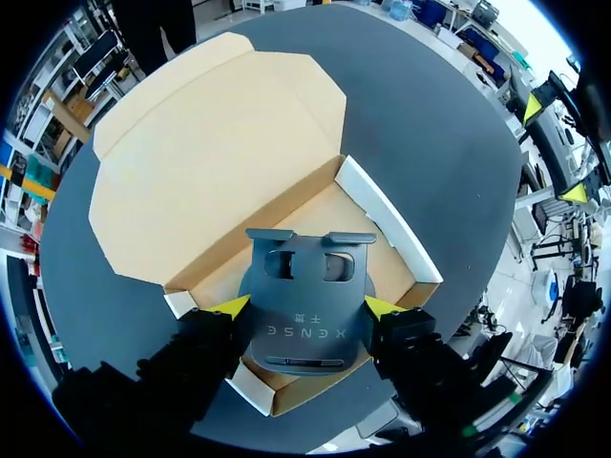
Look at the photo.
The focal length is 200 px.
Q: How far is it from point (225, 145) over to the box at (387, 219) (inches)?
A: roughly 5.6 in
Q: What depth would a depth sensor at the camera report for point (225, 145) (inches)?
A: 5.2 in, roughly.
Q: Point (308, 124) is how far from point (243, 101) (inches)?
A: I'd say 2.2 in.
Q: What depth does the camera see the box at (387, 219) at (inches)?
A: It's roughly 6.3 in from the lens.
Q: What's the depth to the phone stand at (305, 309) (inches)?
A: 3.5 in, roughly.
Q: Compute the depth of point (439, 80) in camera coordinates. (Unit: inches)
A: Looks like 9.9 in.
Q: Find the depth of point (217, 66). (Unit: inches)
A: That's 5.0 in.
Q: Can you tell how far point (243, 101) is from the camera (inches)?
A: That's 5.2 in.
